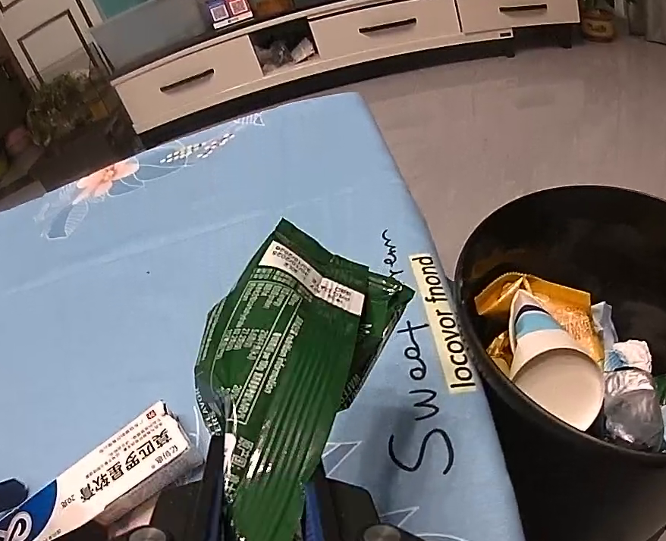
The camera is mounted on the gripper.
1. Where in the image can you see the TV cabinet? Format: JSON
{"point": [350, 45]}
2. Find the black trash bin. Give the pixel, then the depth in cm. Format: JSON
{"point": [590, 490], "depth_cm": 18}
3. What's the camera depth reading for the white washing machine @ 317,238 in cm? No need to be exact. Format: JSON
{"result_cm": null}
